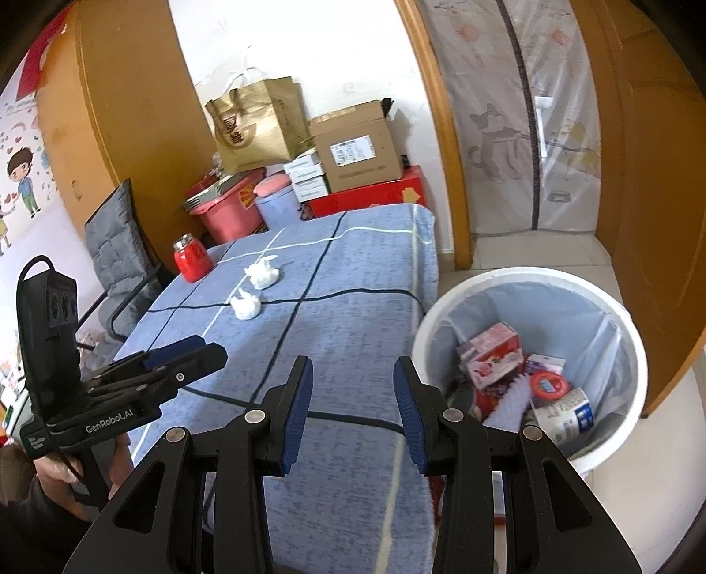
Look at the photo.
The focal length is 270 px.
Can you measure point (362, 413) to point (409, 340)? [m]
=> 0.090 metres
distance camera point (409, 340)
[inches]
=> 10.4 inches
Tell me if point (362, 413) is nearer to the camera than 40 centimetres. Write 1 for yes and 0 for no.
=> 1
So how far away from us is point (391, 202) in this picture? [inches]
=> 33.3 inches
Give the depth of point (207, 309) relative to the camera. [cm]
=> 43.4 centimetres
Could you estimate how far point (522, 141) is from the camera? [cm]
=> 88.2 centimetres
